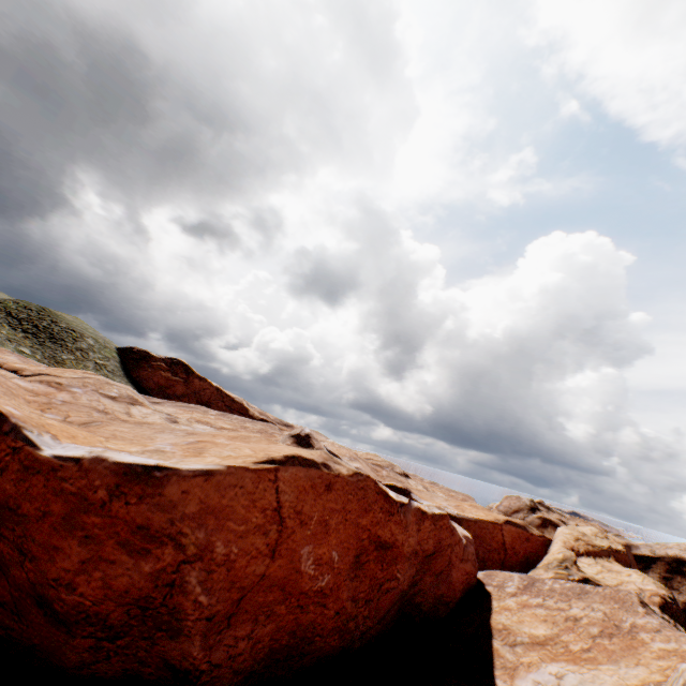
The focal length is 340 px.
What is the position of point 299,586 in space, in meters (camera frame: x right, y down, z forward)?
(-1.62, 9.11, 12.81)

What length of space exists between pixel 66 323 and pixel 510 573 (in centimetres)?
6180

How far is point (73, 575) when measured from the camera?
31.6 feet

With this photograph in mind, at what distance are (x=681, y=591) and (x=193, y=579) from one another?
161 feet

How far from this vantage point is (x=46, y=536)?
9.51 metres

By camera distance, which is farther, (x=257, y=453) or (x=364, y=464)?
(x=364, y=464)

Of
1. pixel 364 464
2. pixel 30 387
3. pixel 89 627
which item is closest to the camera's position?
pixel 89 627

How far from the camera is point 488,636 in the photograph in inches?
747

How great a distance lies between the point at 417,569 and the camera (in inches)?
766

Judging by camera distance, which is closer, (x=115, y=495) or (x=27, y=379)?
(x=115, y=495)

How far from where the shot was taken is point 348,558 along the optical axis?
14.5 m

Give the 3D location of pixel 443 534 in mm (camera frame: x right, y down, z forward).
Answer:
(6077, 11601, 20797)

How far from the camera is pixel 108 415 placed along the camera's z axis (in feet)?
58.7

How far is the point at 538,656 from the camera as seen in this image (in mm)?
16703

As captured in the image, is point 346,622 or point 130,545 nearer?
point 130,545

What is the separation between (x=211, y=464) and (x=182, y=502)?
52.3 inches

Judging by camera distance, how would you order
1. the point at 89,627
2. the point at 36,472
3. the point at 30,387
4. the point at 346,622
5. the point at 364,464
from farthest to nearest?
1. the point at 364,464
2. the point at 30,387
3. the point at 346,622
4. the point at 89,627
5. the point at 36,472

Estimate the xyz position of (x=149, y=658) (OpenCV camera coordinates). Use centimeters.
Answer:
(-615, 1004, 1091)

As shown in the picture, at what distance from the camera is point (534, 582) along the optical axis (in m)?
22.7

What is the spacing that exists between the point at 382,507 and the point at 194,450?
8655 mm

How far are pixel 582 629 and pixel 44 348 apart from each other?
55711mm

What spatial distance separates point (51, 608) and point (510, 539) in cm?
3657

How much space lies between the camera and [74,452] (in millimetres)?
9633
